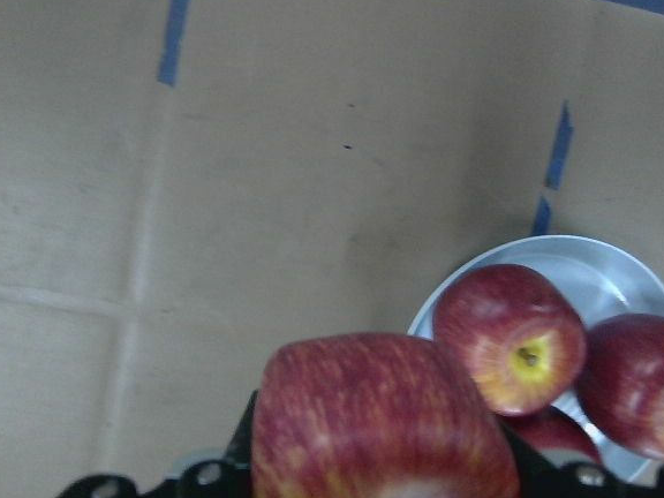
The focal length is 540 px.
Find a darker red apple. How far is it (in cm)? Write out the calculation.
Pixel: (634, 379)
Edge pixels: (632, 314), (632, 450)
Size in pixels = 450 − 314 = 136 px
Real size ≈ 7.4 cm
Depth = focal length × real size / size in pixels = 540 × 7.4 / 136 = 29.4 cm
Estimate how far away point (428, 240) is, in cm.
32.5
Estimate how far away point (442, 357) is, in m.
0.142
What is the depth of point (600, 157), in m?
0.326
